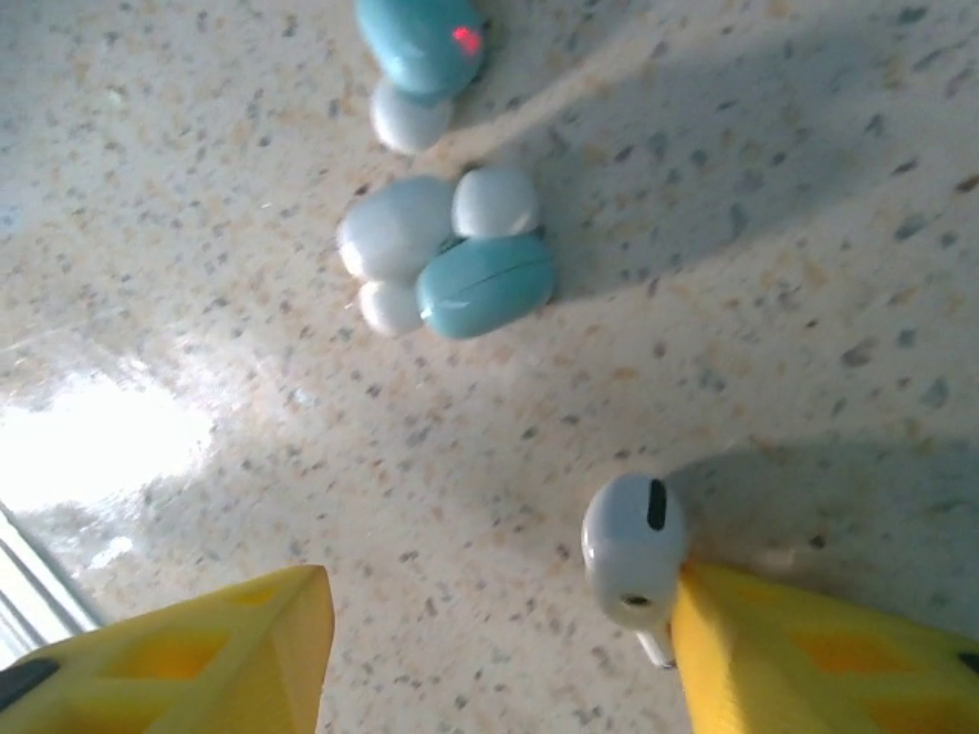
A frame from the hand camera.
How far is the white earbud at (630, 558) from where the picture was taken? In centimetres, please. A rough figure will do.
Close to 8 centimetres.

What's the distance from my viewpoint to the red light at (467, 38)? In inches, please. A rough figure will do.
Maybe 3 inches.

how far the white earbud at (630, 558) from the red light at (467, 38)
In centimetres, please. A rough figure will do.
My estimate is 8 centimetres.

